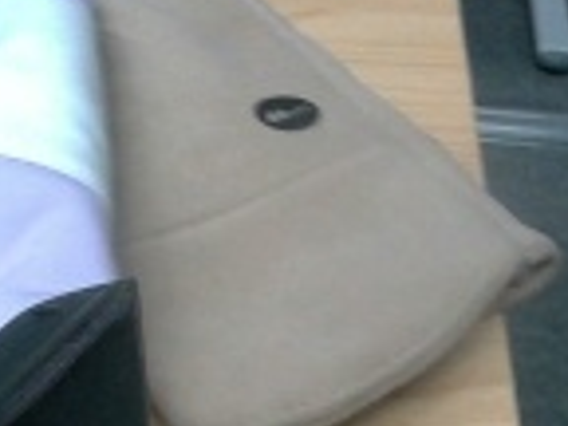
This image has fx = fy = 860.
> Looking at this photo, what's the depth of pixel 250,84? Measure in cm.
20.8 cm.
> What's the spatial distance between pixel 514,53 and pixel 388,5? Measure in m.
1.308 m.
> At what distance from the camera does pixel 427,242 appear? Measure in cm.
16.4 cm.
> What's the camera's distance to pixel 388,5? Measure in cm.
27.3 cm.
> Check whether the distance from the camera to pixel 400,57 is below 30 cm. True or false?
True.
